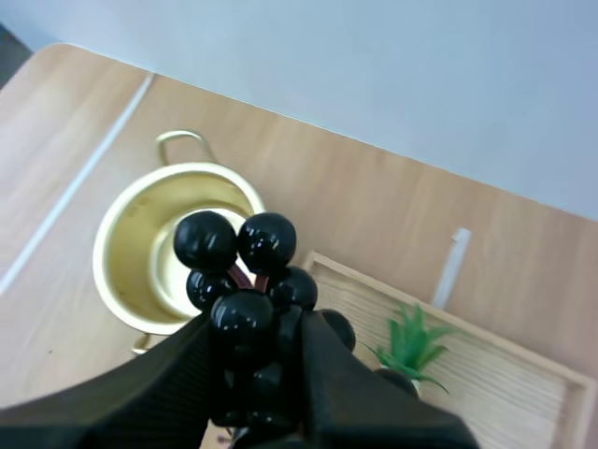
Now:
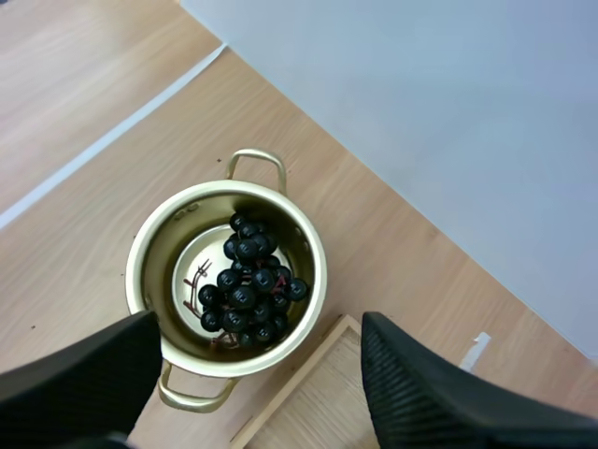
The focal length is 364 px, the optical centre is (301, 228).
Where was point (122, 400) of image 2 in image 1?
on the gripper
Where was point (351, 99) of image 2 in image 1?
[251, 62]
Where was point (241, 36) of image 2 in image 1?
[158, 57]
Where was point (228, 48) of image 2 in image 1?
[156, 74]
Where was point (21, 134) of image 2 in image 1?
[11, 203]
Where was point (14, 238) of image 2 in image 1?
[22, 285]
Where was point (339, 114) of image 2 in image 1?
[254, 83]
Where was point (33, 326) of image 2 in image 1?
[50, 351]
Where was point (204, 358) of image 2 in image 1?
[176, 321]
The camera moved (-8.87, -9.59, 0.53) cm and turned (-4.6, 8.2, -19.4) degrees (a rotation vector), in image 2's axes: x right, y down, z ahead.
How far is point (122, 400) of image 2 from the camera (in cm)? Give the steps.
In image 1: it moves with the camera, so can't triangulate
Estimated depth ≈ 9.4 cm
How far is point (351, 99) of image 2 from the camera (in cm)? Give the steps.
In image 1: (251, 62)
Lens distortion: small
Corrected for the turn = (251, 62) rotated by (4.6, -8.2, 19.4) degrees = (262, 5)
Disparity in y = 5 - 99 = -94 px
Pixels from centre = 5 - 228 = -223 px
Depth = (focal length × move down - pixels from centre × move ahead) / disparity = (364 × (-9.59) - (-223) × 0.53) / (-94) = (-3490.76 - (-118.19)) / (-94) = -3372.57 / (-94) = 35.9 cm
